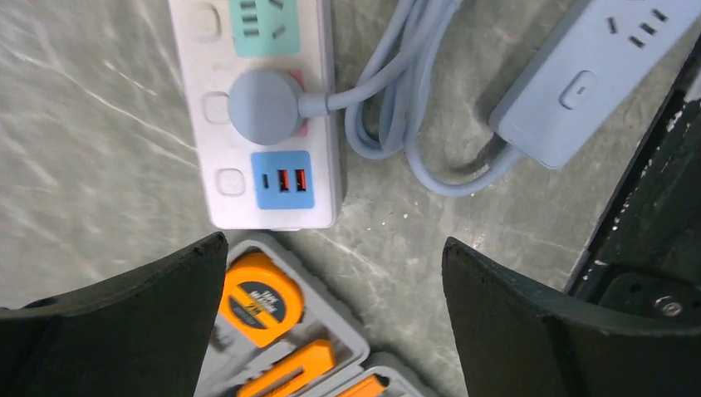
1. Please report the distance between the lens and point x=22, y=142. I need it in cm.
24.7
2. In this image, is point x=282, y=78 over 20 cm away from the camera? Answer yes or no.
no
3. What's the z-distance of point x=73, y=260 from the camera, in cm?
27.8
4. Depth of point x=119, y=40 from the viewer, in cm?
21.6
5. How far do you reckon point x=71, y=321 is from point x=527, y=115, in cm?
19.5
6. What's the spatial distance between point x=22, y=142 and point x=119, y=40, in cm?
10.9
